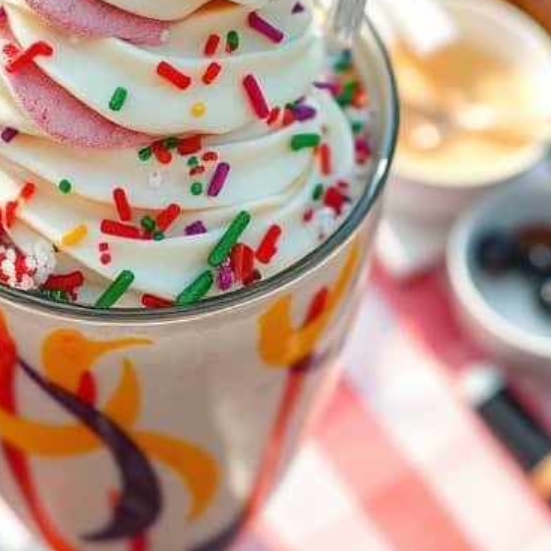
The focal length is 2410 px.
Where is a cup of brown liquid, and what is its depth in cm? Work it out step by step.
Pixel: (482, 86)
Opposite edges: (424, 221), (515, 8)
Apparent size = sqrt((515 - 424)**2 + (221 - 8)**2) = 232 px
True size ~ 5.8 cm
Distance from the camera = focal length * true size / apparent size = 2410 * 5.8 / 232 = 60.2 cm
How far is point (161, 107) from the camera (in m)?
0.409
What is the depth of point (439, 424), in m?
0.566
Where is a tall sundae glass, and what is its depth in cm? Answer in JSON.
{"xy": [135, 155], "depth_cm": 41.5}
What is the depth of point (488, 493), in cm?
55.2
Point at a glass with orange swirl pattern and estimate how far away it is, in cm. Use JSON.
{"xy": [132, 379], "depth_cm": 41.2}
